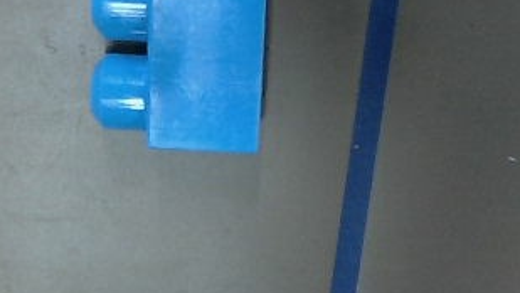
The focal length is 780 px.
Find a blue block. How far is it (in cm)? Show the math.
Pixel: (192, 2)
Opposite edges: (93, 0), (264, 7)
Size in pixels = √((264 - 93)² + (7 - 0)²) = 171 px
Actual size ≈ 5.7 cm
Distance from the camera = focal length · actual size / size in pixels = 780 · 5.7 / 171 = 26.0 cm
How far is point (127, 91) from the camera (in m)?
0.264
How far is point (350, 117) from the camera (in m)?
0.291
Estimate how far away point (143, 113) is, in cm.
26.5
